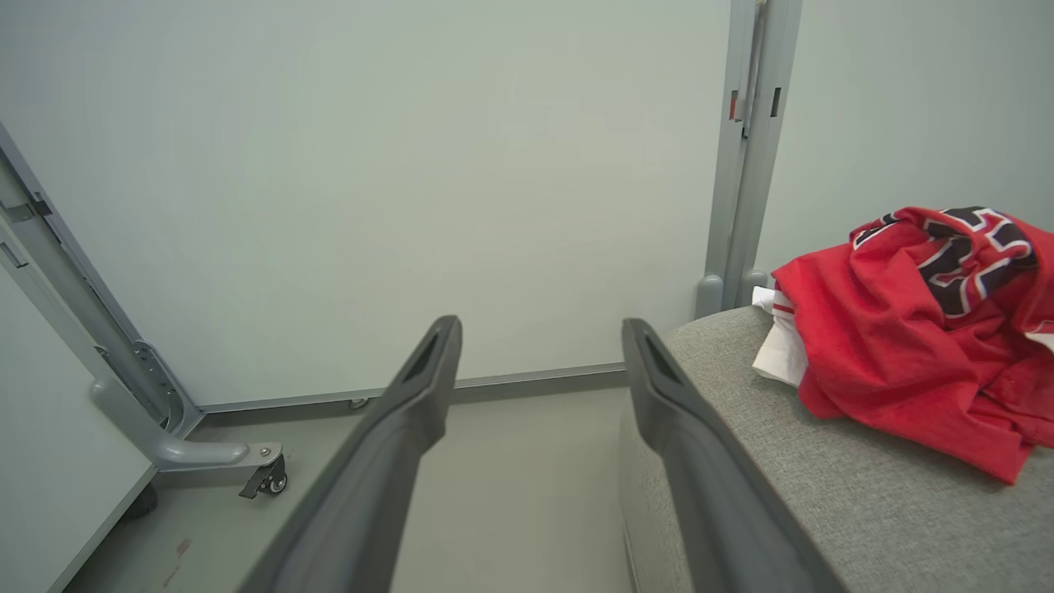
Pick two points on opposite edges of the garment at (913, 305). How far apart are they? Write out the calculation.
Actual span ≈ 12.8 cm
Opposite edges: (913, 207), (913, 440)
Span in pixels = 440 - 207 = 233 px
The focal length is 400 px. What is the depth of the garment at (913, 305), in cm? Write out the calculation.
Depth = focal length × actual span / span in pixels = 400 × 12.8 / 233 = 22.0 cm
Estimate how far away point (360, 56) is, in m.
0.48
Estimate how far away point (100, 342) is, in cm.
61.6
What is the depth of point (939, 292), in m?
0.21
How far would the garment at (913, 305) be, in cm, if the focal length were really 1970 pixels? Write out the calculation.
Depth = focal length × actual span / span in pixels = 1970 × 12.8 / 233 = 108.2 cm
